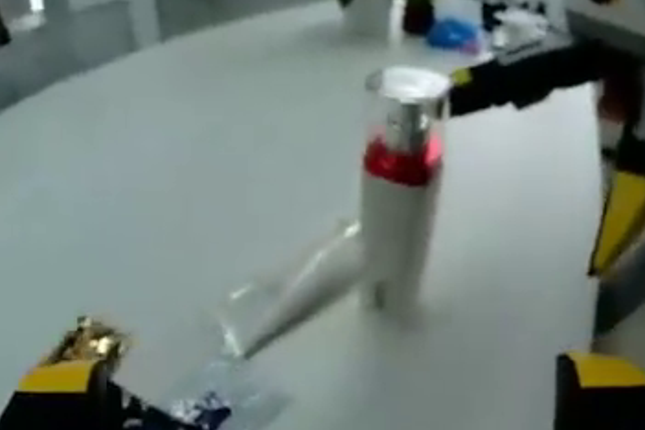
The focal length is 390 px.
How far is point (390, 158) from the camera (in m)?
0.192
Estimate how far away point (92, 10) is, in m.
1.475
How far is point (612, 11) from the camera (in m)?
0.146
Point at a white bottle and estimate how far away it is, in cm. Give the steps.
Location: (403, 151)
Endpoints: (363, 189), (436, 195)
Size in pixels = sqrt((436 - 363)^2 + (195 - 189)^2) = 73 px
Physical size ≈ 3.8 cm
Depth = focal length * physical size / size in pixels = 390 * 3.8 / 73 = 20.3 cm
